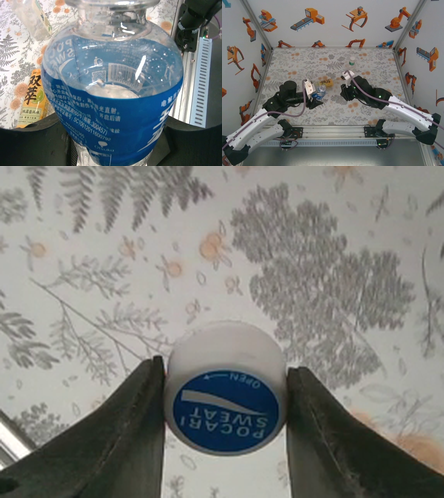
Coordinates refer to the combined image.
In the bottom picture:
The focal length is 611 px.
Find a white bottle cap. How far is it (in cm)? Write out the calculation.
Position in the image: (224, 395)
Opposite edges: (226, 322), (226, 455)
Size in the image = 455 - 322 = 133 px
Real size: about 3.0 cm
Distance from the camera = focal length * real size / size in the image = 611 * 3.0 / 133 = 13.8 cm
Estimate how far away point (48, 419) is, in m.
0.377
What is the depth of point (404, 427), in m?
0.356
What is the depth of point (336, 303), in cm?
36.5
